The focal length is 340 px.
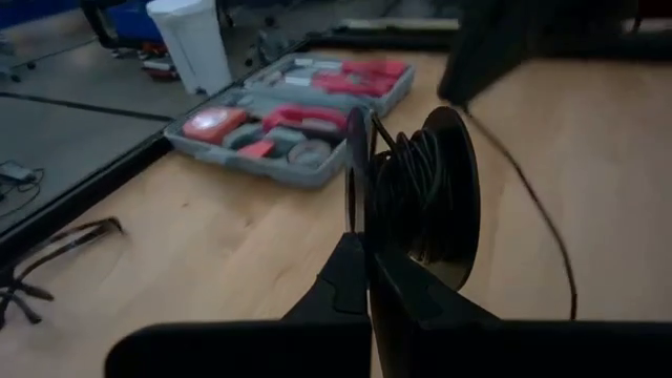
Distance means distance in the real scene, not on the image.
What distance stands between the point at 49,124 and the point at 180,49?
106.8cm

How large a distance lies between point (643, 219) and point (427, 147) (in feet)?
0.69

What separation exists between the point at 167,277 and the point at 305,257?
99 mm

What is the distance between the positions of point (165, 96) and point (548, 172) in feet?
9.19

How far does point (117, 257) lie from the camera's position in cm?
26.1

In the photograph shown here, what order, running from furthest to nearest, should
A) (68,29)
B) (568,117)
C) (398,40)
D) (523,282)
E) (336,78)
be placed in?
(68,29) → (398,40) → (336,78) → (568,117) → (523,282)

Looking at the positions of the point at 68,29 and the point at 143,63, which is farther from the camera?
the point at 68,29

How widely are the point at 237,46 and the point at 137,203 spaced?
326.1 centimetres

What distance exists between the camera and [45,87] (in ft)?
9.77

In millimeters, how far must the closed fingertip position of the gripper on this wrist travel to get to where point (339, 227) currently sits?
152

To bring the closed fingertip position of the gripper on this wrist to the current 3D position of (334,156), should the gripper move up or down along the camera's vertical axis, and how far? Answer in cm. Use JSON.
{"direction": "up", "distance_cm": 4.9}

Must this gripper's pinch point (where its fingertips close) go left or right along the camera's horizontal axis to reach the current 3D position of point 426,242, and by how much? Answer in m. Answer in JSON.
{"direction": "right", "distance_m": 0.022}

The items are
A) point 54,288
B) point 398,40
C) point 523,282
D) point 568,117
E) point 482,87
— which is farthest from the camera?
point 398,40

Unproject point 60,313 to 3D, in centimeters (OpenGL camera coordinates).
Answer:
(-18.7, -8.2, -22.6)

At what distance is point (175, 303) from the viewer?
223mm

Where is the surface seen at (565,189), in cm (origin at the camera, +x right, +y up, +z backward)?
(18.0, 0.2, -26.7)

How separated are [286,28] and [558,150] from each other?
3.33m

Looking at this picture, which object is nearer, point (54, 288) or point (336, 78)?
point (54, 288)

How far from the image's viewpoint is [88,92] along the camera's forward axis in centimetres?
278.0

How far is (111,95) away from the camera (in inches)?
105.80

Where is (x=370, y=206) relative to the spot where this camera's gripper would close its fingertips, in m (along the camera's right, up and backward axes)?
(0.001, 0.014, -0.006)

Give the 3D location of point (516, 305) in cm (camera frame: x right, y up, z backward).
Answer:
(10.5, -6.7, -19.9)

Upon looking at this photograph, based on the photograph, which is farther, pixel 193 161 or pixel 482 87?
pixel 193 161

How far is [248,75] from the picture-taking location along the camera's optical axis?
478 mm

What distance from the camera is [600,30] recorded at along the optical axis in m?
0.14

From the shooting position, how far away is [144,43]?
279.6cm

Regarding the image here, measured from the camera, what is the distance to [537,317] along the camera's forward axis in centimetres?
19.1
